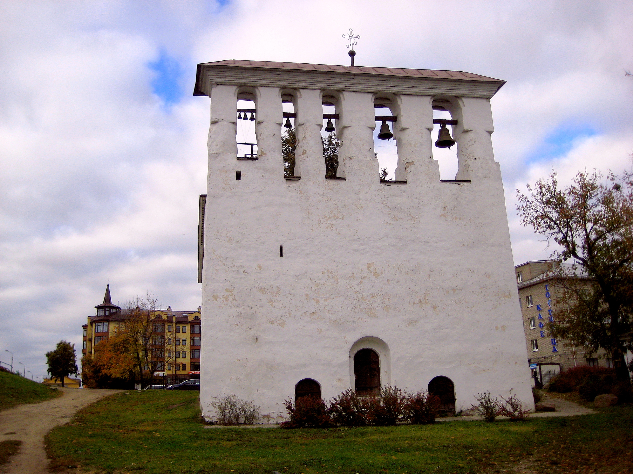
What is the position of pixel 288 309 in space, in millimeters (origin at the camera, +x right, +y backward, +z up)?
(-784, -15781, -2056)

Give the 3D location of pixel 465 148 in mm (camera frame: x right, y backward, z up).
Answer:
(4918, -18391, 2926)

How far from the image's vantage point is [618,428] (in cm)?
1228

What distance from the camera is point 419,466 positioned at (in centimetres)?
962

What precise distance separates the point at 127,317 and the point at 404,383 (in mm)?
31118

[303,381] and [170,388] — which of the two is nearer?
[303,381]

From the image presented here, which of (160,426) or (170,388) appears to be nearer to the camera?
(160,426)

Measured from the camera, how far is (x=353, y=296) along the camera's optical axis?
1619 cm

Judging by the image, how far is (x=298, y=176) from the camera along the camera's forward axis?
17.0 m

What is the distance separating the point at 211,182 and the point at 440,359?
848cm

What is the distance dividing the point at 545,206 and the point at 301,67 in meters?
10.8

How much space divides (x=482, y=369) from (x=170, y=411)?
9552mm

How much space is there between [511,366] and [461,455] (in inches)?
268

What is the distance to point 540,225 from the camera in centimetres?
2141

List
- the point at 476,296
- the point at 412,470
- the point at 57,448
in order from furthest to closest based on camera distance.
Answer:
the point at 476,296, the point at 57,448, the point at 412,470

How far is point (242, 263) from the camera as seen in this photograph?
15.9m

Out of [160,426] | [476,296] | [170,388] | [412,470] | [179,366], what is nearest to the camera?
[412,470]

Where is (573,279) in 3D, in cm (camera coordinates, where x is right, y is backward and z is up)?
(1020, -2211, -170)

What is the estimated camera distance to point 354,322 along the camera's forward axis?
16000mm

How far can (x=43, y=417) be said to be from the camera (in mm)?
15859

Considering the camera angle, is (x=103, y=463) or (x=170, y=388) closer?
(x=103, y=463)

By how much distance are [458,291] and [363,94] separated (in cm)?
692

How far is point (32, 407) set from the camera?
58.7 ft
